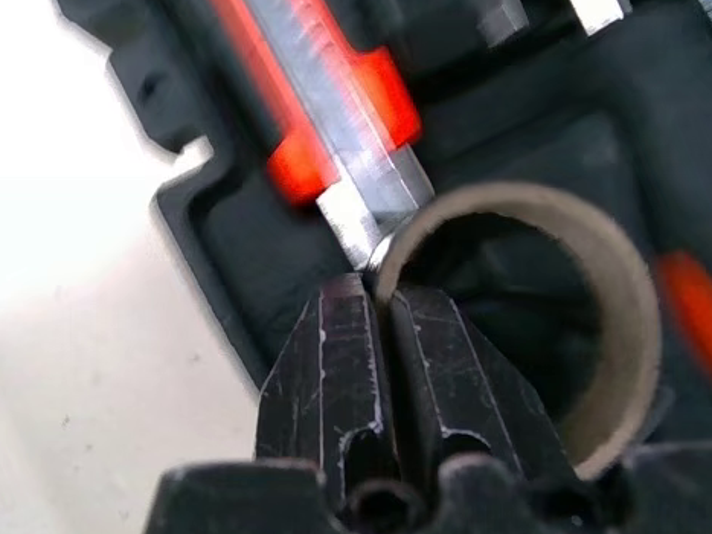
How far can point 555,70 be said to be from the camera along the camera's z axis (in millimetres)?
119

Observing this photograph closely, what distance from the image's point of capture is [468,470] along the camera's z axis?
0.06 meters

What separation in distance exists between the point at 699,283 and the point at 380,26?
7.6 centimetres

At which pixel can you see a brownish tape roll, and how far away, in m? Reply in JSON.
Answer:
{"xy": [622, 302], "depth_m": 0.106}

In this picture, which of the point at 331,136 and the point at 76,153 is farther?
the point at 76,153

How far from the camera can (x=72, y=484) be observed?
128 mm

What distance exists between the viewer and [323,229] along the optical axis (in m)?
0.11

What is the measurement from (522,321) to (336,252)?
3.6cm

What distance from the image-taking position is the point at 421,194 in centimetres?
11.0

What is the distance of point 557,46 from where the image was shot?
12.0 cm

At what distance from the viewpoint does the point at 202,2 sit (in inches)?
4.56

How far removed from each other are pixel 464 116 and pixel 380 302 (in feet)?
0.13

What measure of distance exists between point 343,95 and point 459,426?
69 mm

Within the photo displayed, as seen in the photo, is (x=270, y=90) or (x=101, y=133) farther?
(x=101, y=133)

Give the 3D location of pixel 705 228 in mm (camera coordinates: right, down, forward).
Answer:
(64, -7, 111)

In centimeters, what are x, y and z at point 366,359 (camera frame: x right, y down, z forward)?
(0.1, 1.1, 7.6)

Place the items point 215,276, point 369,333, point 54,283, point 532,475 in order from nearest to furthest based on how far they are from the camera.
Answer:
point 532,475
point 369,333
point 215,276
point 54,283

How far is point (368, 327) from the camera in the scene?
9.0 centimetres
